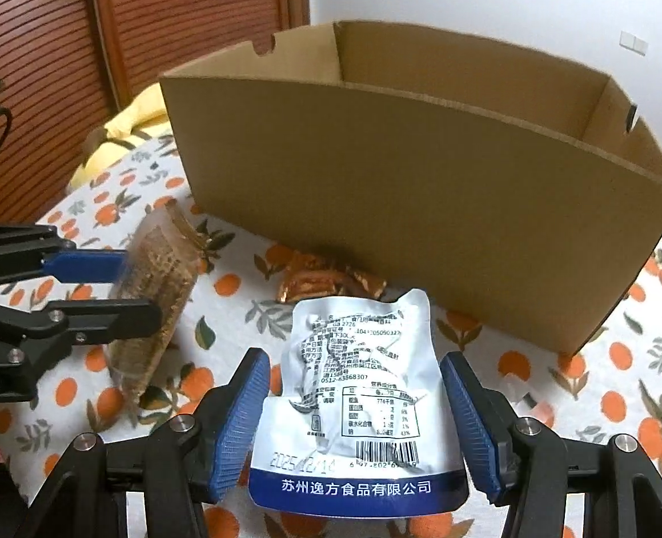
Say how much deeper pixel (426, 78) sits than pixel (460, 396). 0.229 metres
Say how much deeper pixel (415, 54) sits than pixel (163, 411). 0.144 metres
